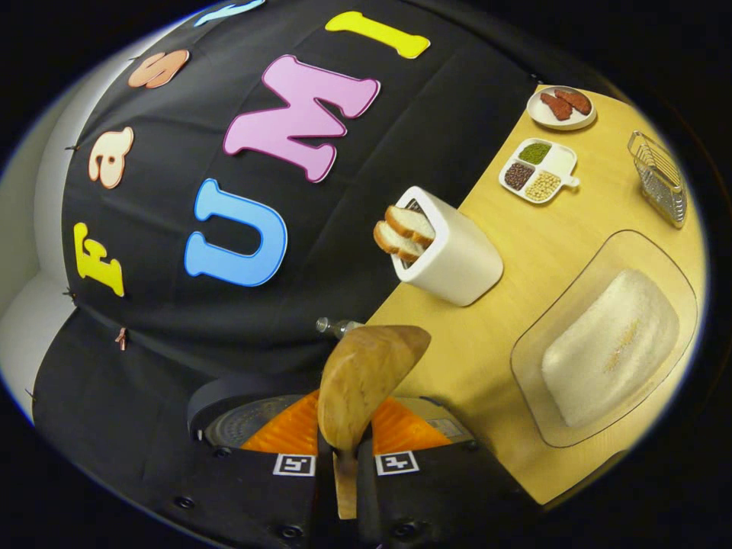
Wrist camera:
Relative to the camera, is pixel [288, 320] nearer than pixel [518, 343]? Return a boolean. false
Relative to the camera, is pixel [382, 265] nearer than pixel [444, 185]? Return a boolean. false
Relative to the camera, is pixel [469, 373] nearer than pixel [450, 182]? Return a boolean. true
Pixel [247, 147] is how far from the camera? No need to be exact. 53 centimetres
